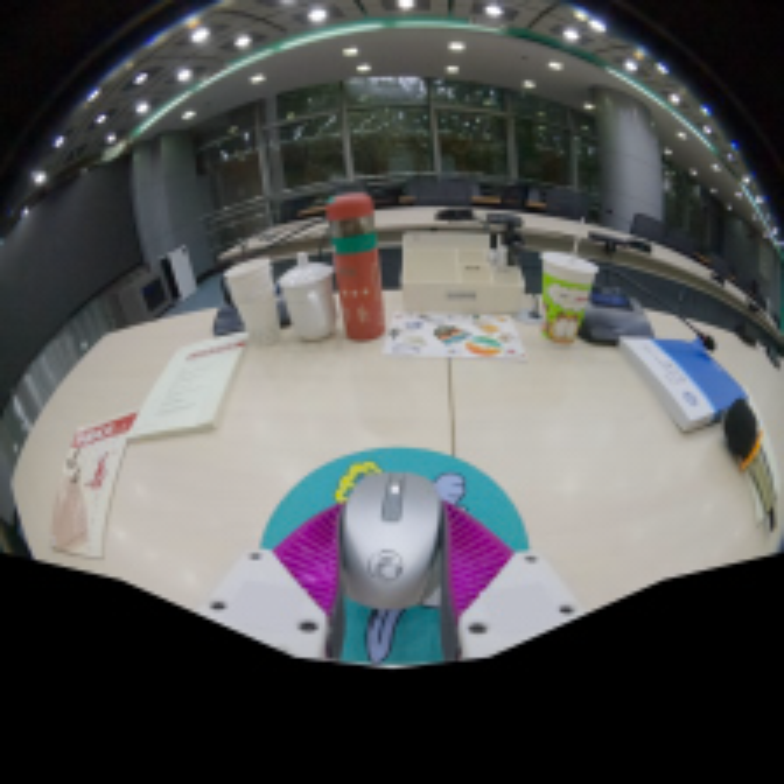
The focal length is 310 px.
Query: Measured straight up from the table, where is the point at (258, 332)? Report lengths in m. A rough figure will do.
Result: Measured up from the table, the point at (258, 332) is at 0.02m.
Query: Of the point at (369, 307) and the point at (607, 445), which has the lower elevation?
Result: Of the point at (369, 307) and the point at (607, 445), the point at (607, 445) is lower.
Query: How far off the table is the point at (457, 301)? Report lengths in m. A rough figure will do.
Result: Relative to the table, the height of the point at (457, 301) is 0.02m.
